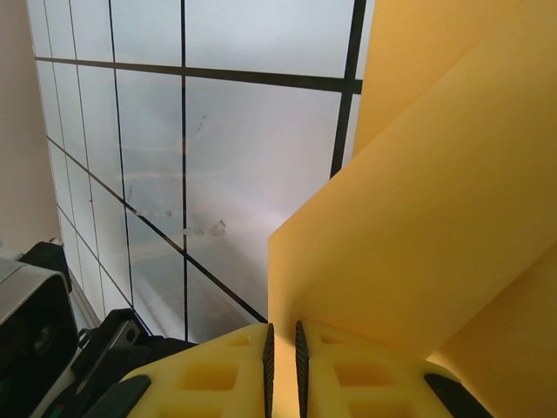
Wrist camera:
I want the one farther from the camera, point (237, 319) or point (19, 197).
Answer:
Point (19, 197).
I want the one farther from the camera, point (444, 140) or point (171, 220).
Answer:
Point (171, 220).
Depth to point (473, 47), please. (in inches)
Answer:
2.8 in.
Point (411, 205) is how far from the camera? (in inches)
Answer:
3.0 in.
Give me the range from the camera to point (511, 313). (in inches)
Answer:
2.9 in.
Please compute the straight-line distance between point (444, 140) and point (473, 47). (in inches)
Answer:
0.8 in.
